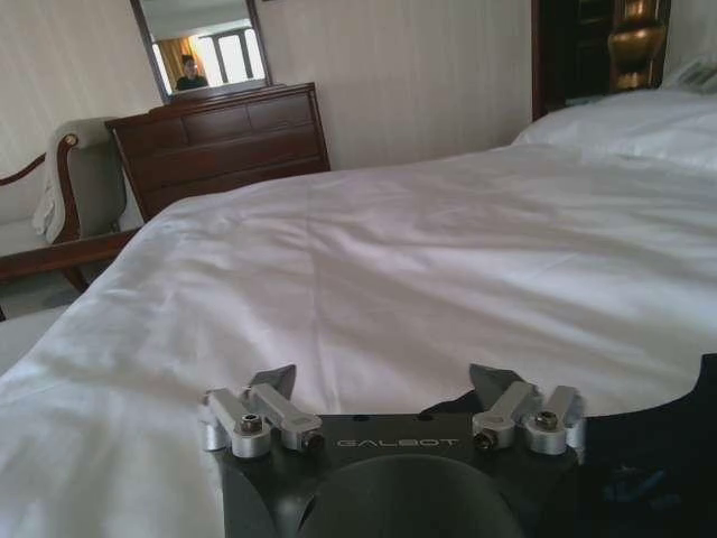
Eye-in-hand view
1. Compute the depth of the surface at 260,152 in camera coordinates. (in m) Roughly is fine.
2.58 m
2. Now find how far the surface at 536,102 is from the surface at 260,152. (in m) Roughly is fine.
1.97 m
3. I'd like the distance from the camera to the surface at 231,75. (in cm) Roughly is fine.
280 cm
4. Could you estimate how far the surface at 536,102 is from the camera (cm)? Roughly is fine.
311 cm
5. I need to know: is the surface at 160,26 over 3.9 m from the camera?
no
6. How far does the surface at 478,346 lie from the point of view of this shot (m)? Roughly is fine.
0.39 m
